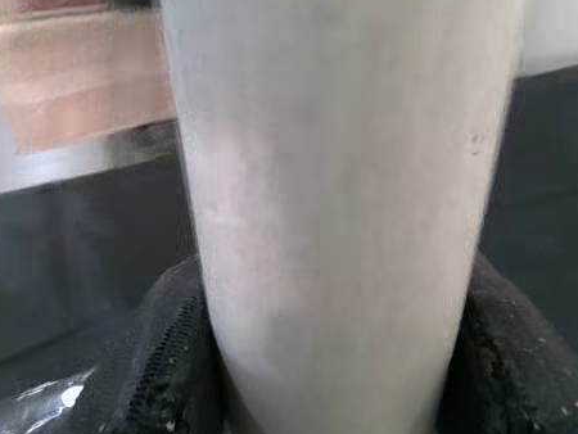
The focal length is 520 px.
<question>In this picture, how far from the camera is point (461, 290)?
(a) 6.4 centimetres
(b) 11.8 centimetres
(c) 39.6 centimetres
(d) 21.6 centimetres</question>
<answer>(a) 6.4 centimetres</answer>
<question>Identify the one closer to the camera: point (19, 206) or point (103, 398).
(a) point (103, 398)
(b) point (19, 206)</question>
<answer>(a) point (103, 398)</answer>
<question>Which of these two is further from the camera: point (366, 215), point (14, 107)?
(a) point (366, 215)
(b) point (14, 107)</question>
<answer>(b) point (14, 107)</answer>
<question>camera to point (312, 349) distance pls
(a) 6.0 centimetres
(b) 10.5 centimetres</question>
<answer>(a) 6.0 centimetres</answer>
